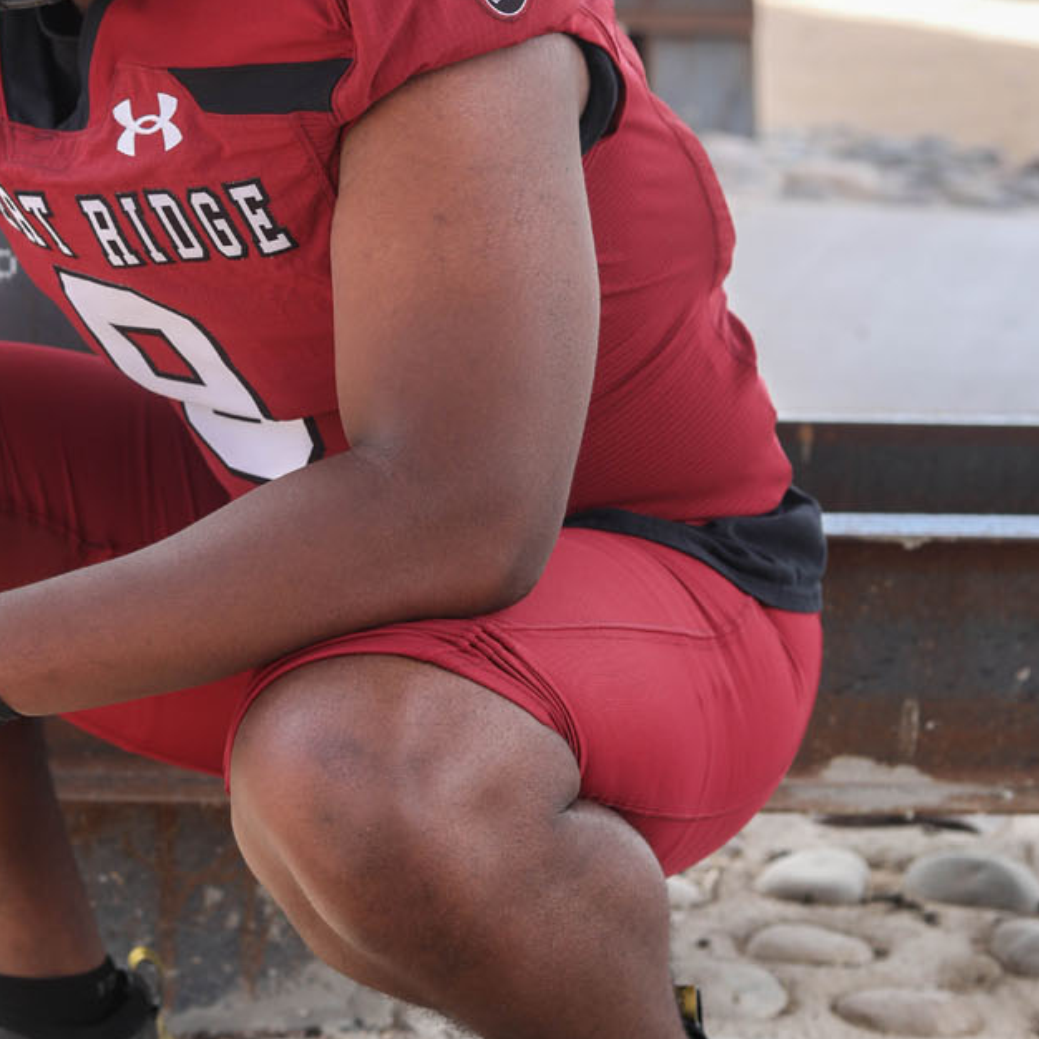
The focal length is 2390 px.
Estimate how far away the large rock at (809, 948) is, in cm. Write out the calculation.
Edges: (748, 941), (873, 952)
Real size ≈ 14.4 cm
Size in pixels = √((873 - 748)² + (952 - 941)²) = 125 px
Distance = focal length · real size / size in pixels = 2390 · 14.4 / 125 = 275.3 cm
